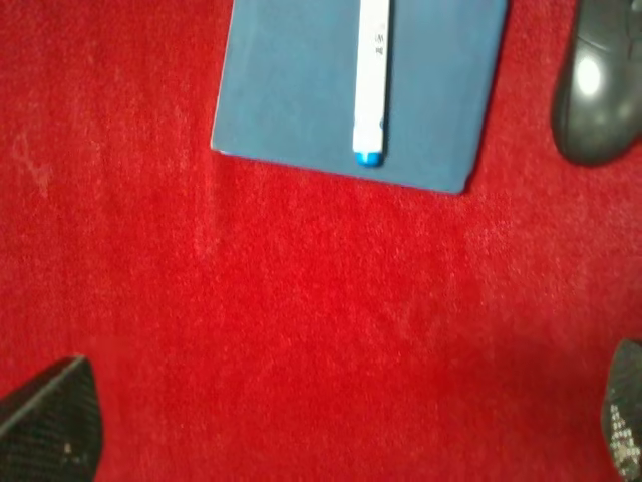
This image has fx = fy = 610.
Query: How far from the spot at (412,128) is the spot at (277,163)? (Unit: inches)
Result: 3.4
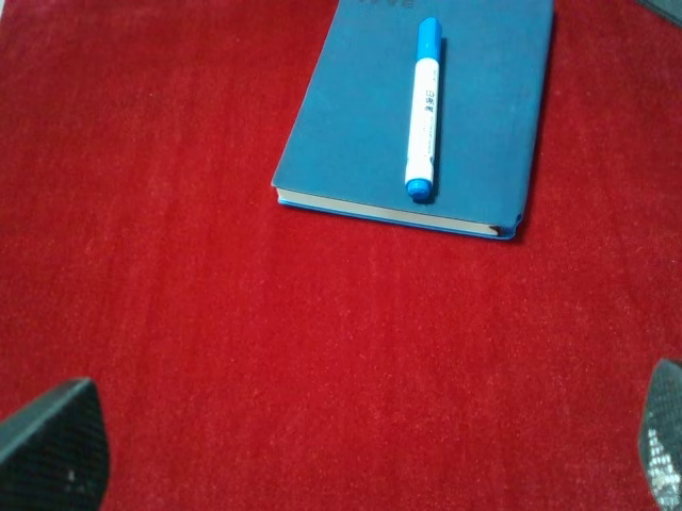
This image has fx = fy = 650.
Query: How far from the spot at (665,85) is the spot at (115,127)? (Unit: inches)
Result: 15.1
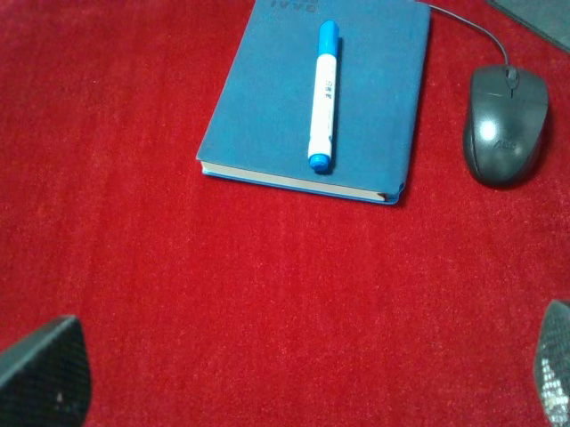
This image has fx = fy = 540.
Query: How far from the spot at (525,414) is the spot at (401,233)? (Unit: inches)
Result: 5.3
